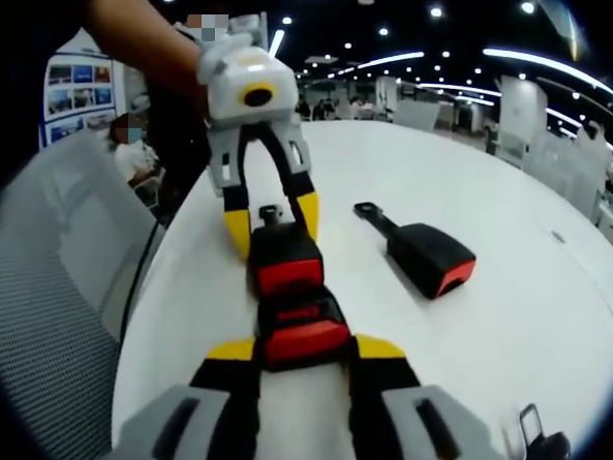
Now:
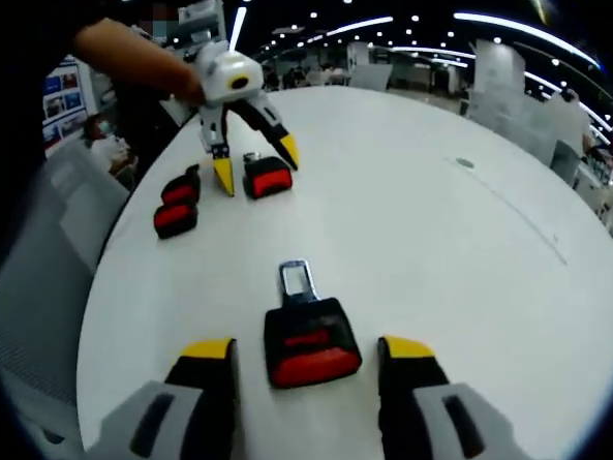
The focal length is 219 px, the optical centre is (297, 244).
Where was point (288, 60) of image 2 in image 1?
[318, 91]
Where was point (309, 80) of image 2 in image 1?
[339, 113]
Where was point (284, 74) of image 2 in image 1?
[315, 105]
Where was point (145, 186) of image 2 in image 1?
[190, 222]
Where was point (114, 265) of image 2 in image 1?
[160, 388]
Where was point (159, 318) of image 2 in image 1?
out of view
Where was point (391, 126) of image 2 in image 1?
[479, 182]
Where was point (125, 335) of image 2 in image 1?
out of view
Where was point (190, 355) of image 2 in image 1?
on the gripper
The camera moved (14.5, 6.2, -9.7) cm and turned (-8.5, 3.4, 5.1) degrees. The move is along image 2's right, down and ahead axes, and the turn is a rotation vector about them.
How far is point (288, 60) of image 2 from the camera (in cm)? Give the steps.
Match in image 1: (318, 91)
Lens distortion: too large to triangulate
Depth by eye ≈ 432.4 cm
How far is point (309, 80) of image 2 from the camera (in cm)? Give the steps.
Match in image 1: (339, 113)
Lens distortion: too large to triangulate
Depth by eye ≈ 403.7 cm
